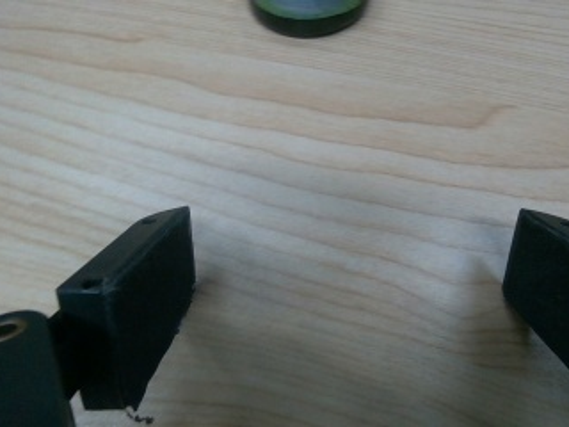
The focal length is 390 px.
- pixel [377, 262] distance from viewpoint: 10.3 centimeters
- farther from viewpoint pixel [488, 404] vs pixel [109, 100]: Pixel [109, 100]
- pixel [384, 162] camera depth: 11.7 centimeters
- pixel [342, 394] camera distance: 8.9 centimeters
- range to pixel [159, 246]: 7.3 centimeters
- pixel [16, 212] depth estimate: 11.8 centimeters
